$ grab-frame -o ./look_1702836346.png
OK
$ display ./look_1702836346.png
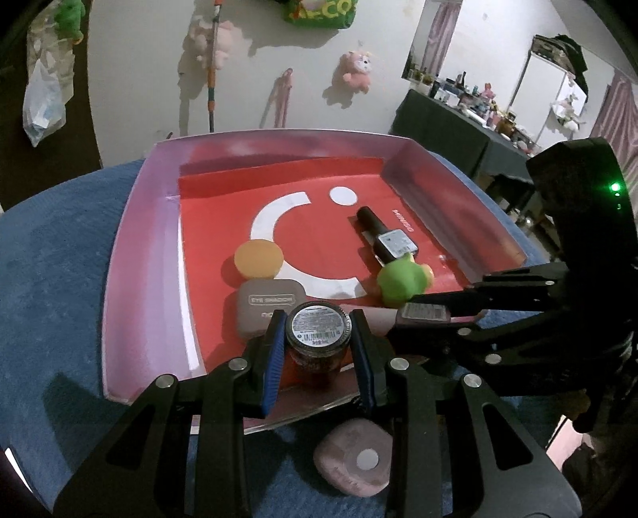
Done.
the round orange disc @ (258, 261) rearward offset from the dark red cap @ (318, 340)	7.9 centimeters
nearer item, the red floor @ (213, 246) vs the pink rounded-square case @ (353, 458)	the pink rounded-square case
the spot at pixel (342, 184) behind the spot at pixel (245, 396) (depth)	22.6 centimeters
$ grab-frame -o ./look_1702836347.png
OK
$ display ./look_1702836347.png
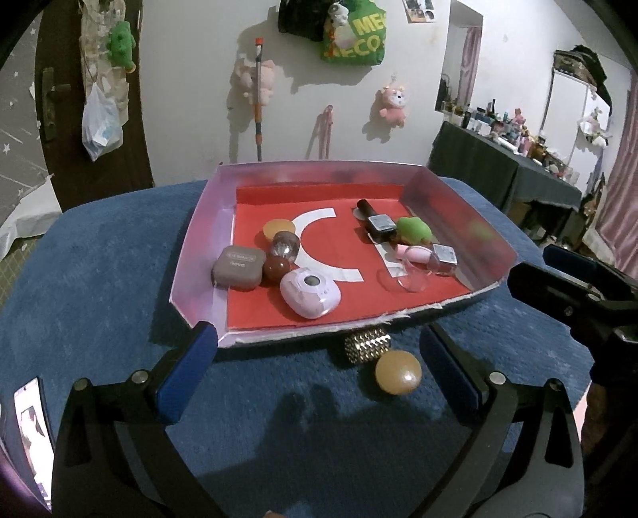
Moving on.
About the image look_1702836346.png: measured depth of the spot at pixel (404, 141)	29.5 centimeters
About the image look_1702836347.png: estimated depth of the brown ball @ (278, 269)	22.8 centimeters
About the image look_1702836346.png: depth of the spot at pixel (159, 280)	16.0 centimeters
